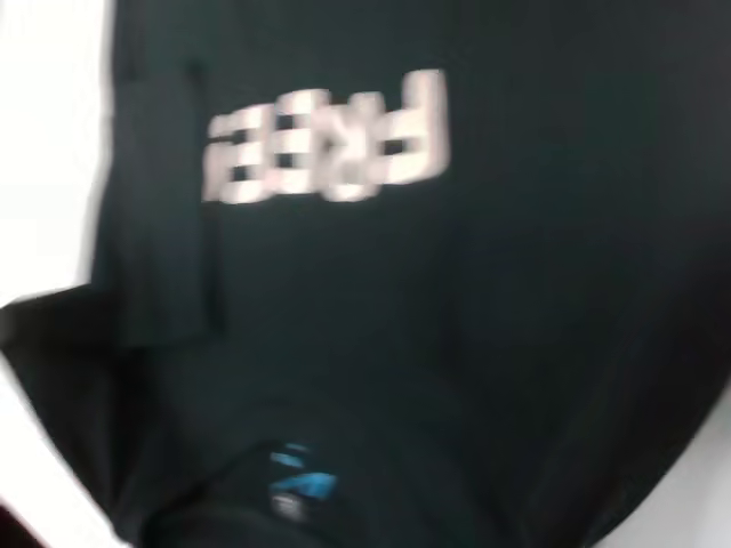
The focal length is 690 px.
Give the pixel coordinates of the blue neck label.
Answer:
[294,486]

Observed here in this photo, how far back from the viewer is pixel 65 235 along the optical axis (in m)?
0.551

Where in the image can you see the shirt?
(513,284)
